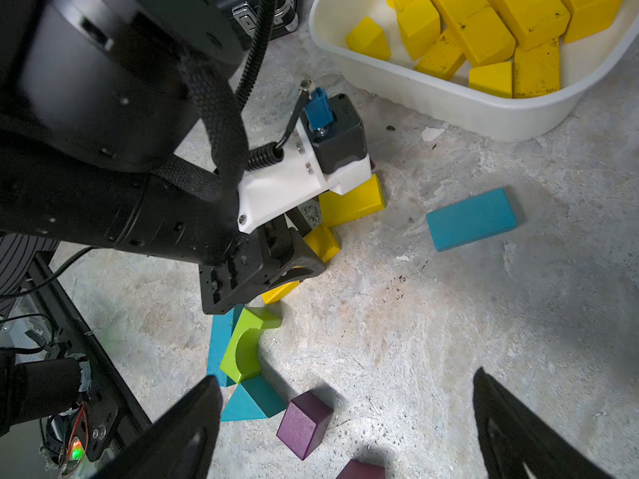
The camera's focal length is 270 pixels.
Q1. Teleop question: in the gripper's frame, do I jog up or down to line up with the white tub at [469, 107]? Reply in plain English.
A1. In the gripper's frame, the vertical direction toward the white tub at [469, 107] is up.

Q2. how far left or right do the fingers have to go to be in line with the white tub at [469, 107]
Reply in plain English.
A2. Taken left-right from the claw, the white tub at [469, 107] is located 0.089 m to the right.

